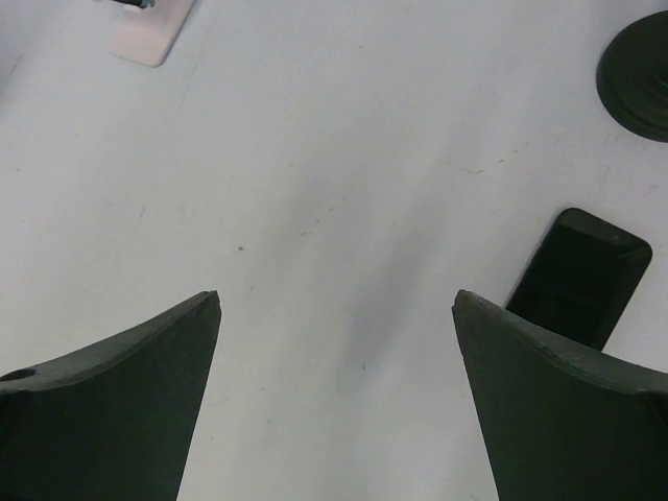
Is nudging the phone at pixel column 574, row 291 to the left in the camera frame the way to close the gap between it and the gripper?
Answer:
yes
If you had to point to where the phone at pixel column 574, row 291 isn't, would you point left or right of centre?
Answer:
left
